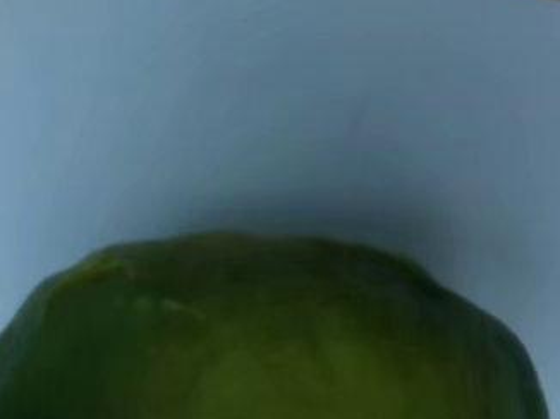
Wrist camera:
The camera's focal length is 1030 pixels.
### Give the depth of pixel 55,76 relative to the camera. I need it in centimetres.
It's 18.4 cm away.

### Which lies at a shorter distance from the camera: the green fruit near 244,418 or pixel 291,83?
The green fruit near 244,418 is the nearer one.

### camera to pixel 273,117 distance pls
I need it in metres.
I'd estimate 0.187 m.

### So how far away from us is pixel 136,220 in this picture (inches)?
About 7.4 in.

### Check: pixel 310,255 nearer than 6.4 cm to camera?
No

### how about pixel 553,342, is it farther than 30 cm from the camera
No

